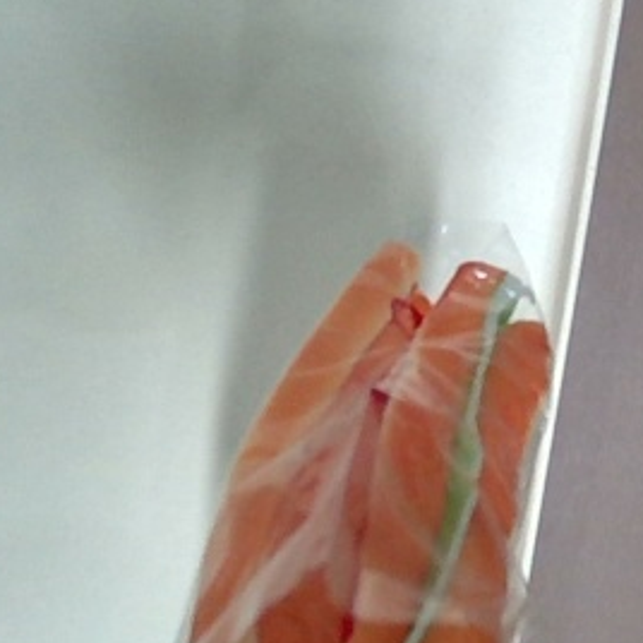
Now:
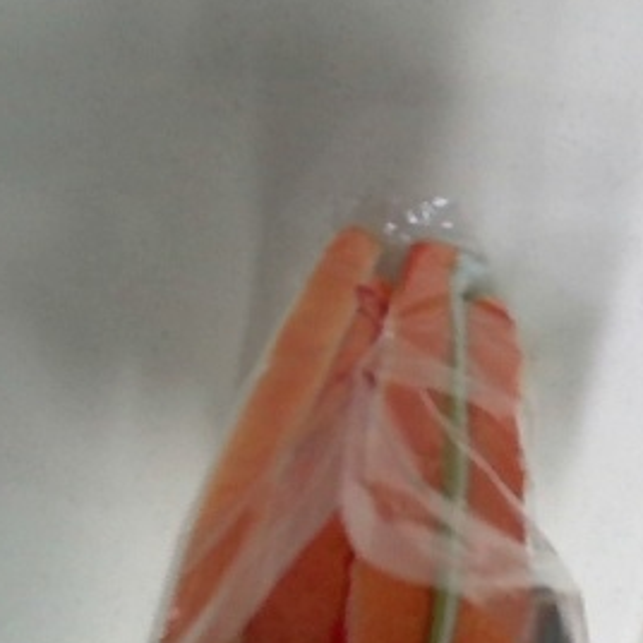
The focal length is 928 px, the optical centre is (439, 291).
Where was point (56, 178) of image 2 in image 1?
[109, 140]
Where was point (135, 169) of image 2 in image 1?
[159, 129]
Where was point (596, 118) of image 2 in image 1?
[454, 68]
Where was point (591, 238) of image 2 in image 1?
[460, 148]
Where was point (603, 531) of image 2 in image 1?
hidden
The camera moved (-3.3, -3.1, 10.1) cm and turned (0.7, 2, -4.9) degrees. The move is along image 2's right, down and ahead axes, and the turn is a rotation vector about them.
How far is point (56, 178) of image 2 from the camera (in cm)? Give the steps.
In image 1: (109, 140)
Lens distortion: small
With the camera's turn undone = (109, 140) rotated by (-0.7, -2, 4.9) degrees = (87, 120)
Shift in y = 120 − 178 = -58 px
Pixels from centre = 120 − 291 = -171 px
Depth = (focal length × move down − pixels from centre × move ahead) ÷ shift = (928 × (-3.1) − (-171) × 10.1) ÷ (-58) = (-2876.8 − (-1727.1)) ÷ (-58) = -1149.7 ÷ (-58) = 19.8 cm
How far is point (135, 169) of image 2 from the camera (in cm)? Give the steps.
In image 1: (159, 129)
Lens distortion: small
With the camera's turn undone = (159, 129) rotated by (-0.7, -2, 4.9) degrees = (139, 114)
Shift in y = 114 − 169 = -55 px
Pixels from centre = 114 − 291 = -177 px
Depth = (focal length × move down − pixels from centre × move ahead) ÷ shift = (928 × (-3.1) − (-177) × 10.1) ÷ (-55) = (-2876.8 − (-1787.7)) ÷ (-55) = -1089.1 ÷ (-55) = 19.8 cm
